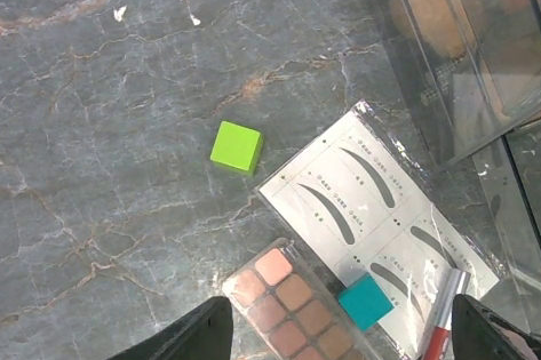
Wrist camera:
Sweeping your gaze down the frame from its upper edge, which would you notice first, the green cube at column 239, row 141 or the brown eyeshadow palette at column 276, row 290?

The green cube.

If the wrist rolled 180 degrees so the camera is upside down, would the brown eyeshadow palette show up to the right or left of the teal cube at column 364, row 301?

Right.

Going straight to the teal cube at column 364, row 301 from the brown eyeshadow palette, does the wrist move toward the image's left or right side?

Right.

